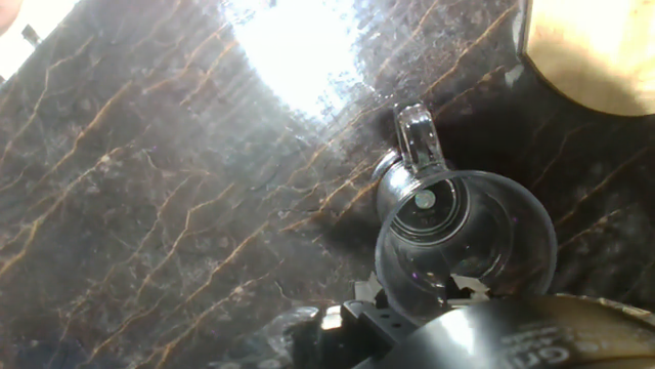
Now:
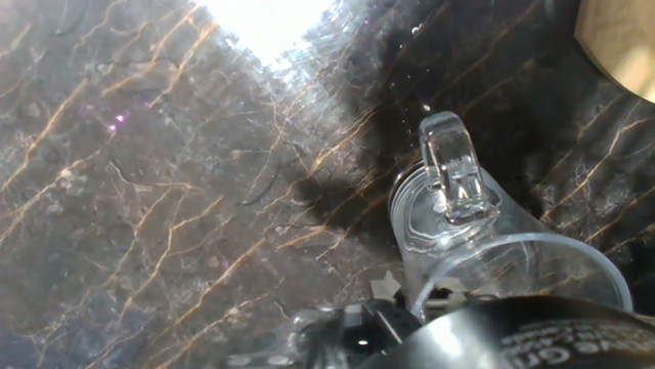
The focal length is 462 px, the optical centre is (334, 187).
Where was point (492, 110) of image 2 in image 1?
[459, 113]
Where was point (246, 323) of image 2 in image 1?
[249, 302]
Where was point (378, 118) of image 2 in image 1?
[365, 118]
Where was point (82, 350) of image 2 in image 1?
[101, 325]
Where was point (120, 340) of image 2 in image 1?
[136, 316]
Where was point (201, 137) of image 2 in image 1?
[220, 131]
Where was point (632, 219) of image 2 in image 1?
[585, 212]
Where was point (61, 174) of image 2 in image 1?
[102, 160]
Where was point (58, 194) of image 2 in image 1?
[97, 177]
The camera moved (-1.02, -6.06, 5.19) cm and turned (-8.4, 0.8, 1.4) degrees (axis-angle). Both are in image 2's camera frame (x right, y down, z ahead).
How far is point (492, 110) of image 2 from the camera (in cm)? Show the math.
In image 1: (459, 113)
Lens distortion: small
With the camera's turn undone = (459, 113) rotated by (8.4, -0.8, -1.4) degrees = (454, 39)
Shift in y = 39 − 110 = -71 px
Pixels from centre = 39 − 187 = -148 px
Depth = (focal length × move down − pixels from centre × move ahead) / shift = (462 × (-6.06) − (-148) × 5.19) / (-71) = (-2799.72 − (-768.12)) / (-71) = -2031.6 / (-71) = 28.6 cm
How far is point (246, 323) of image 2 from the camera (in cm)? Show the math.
In image 1: (249, 302)
Lens distortion: small
With the camera's turn undone = (249, 302) rotated by (8.4, -0.8, -1.4) degrees = (247, 234)
Shift in y = 234 − 323 = -89 px
Pixels from centre = 234 − 187 = 47 px
Depth = (focal length × move down − pixels from centre × move ahead) / shift = (462 × (-6.06) − 47 × 5.19) / (-89) = (-2799.72 − 243.93) / (-89) = -3043.65 / (-89) = 34.2 cm
